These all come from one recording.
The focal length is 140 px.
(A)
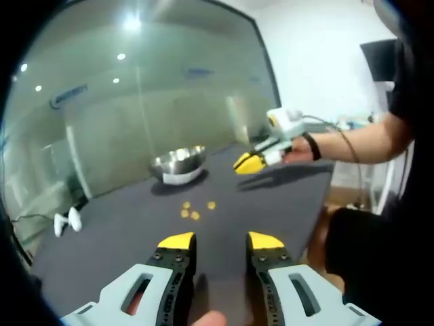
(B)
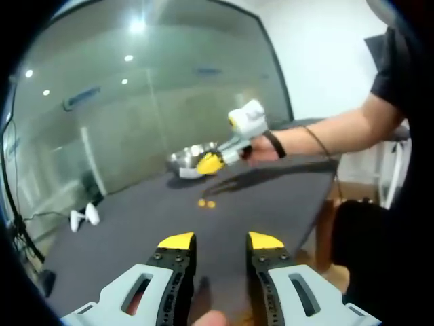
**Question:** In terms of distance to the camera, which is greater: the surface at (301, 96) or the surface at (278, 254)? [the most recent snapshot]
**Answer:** The surface at (301, 96) is further.

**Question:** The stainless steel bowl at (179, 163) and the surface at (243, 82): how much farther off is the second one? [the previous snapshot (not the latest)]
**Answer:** My estimate is 67.5 cm.

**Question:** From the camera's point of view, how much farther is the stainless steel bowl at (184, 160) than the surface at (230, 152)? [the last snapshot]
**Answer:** Roughly 10.0 cm.

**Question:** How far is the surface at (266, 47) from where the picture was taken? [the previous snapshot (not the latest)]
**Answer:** 120.2 cm or so.

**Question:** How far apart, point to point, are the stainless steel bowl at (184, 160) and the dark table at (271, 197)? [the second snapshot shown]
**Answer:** About 25.9 cm apart.

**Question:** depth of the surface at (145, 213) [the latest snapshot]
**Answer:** Maybe 32.4 cm.

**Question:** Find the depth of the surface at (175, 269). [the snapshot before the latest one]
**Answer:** It's roughly 6.5 cm from the lens.

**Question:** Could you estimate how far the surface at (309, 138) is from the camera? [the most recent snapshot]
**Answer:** That's 28.3 cm.

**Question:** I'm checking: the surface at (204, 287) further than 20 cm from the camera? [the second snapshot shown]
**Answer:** nope

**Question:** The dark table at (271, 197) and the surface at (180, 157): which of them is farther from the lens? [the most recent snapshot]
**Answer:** The surface at (180, 157), I'd say.

